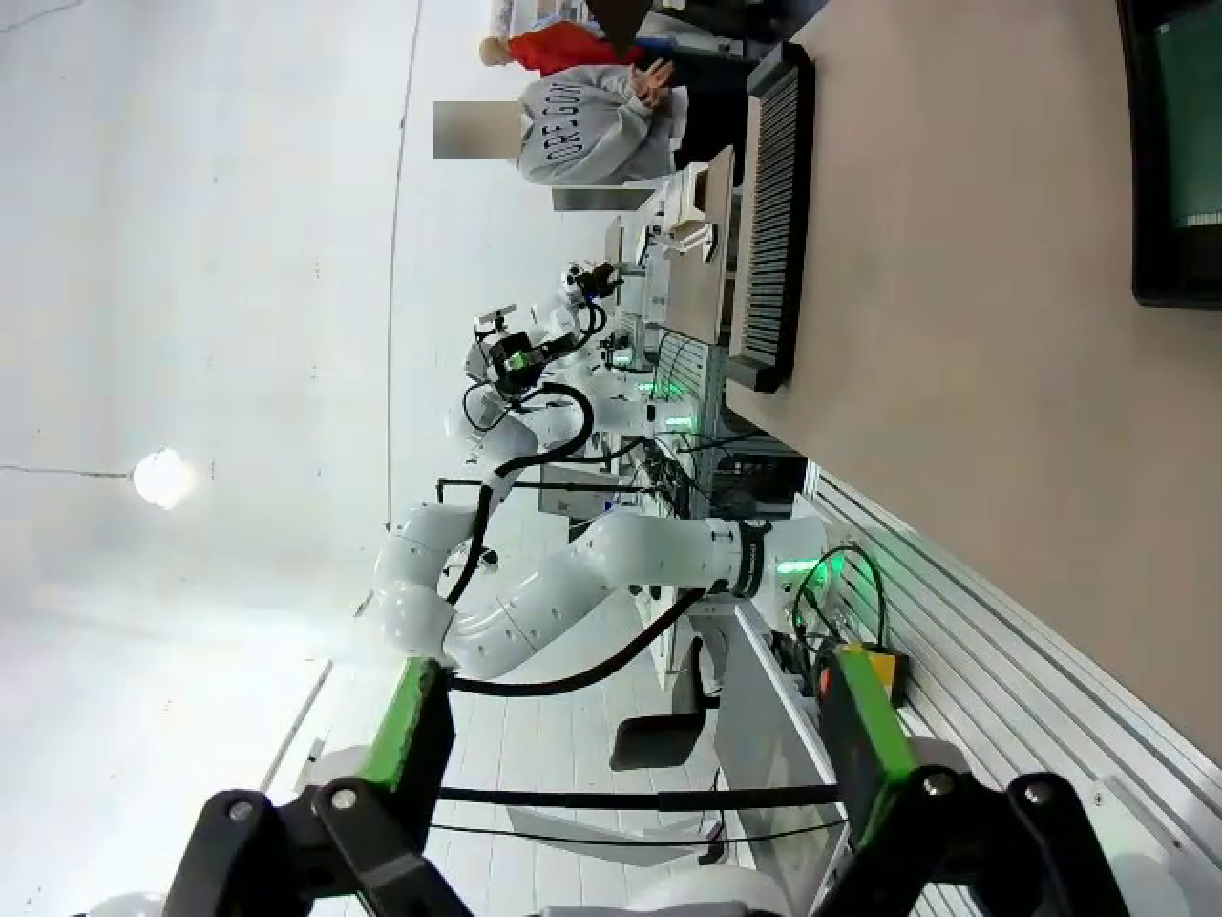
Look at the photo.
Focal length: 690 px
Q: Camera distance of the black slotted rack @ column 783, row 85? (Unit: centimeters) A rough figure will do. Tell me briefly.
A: Approximately 83 cm.
